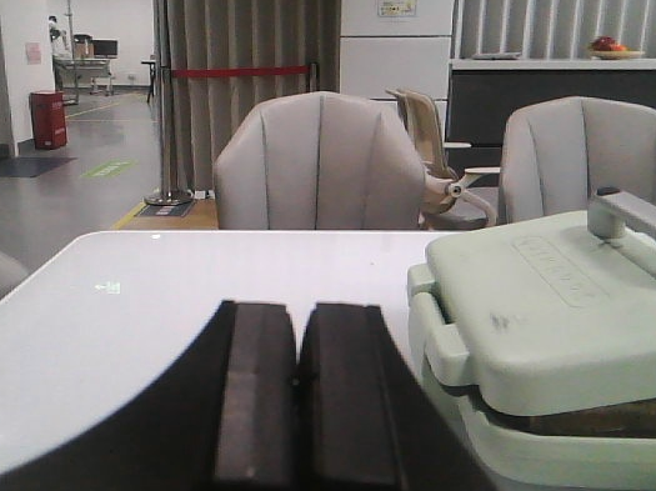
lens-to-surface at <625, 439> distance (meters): 0.372
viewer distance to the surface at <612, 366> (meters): 0.361
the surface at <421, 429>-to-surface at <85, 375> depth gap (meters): 0.458
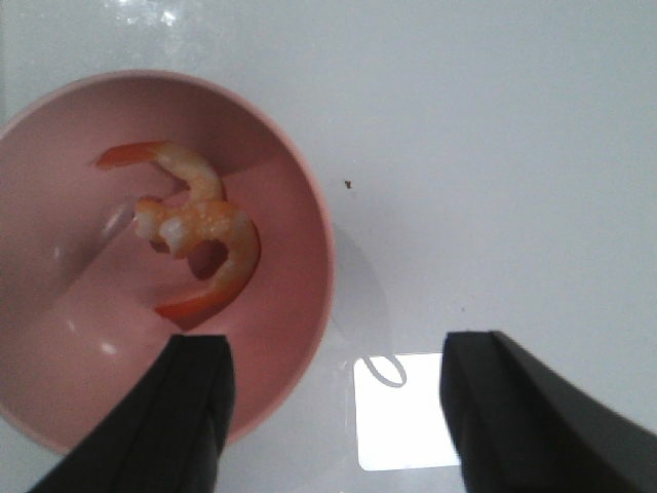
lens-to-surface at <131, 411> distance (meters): 0.086
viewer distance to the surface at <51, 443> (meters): 0.174
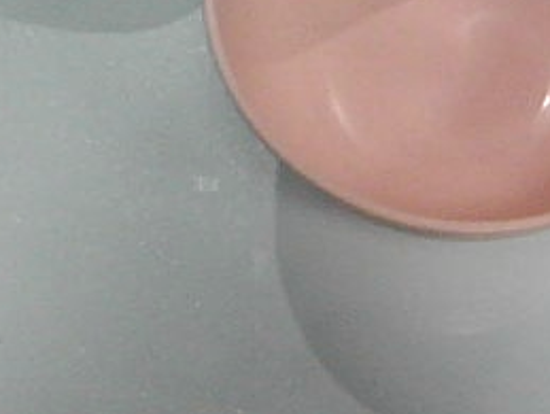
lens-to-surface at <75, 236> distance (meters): 0.313
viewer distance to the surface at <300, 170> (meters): 0.248
